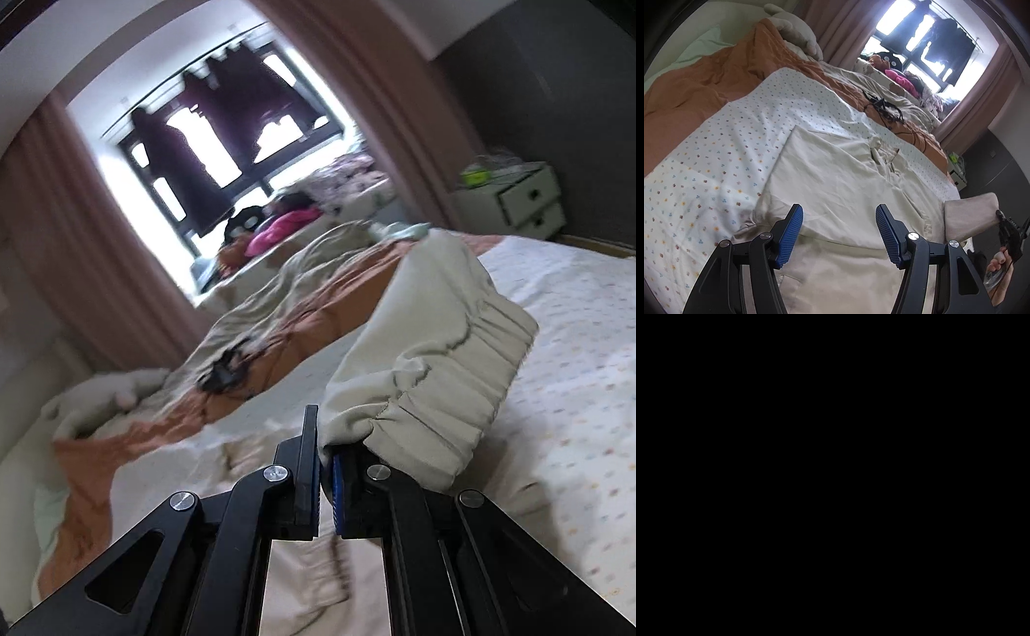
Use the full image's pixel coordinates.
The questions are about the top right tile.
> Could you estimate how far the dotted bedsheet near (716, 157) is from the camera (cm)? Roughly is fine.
~23 centimeters
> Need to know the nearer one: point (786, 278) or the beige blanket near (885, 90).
Point (786, 278)
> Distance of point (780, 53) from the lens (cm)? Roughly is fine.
~49 centimeters
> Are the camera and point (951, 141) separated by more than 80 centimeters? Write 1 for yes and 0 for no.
1
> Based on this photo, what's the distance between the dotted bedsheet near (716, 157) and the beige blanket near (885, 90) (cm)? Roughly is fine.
~119 centimeters
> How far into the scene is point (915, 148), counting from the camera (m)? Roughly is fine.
~0.68 meters
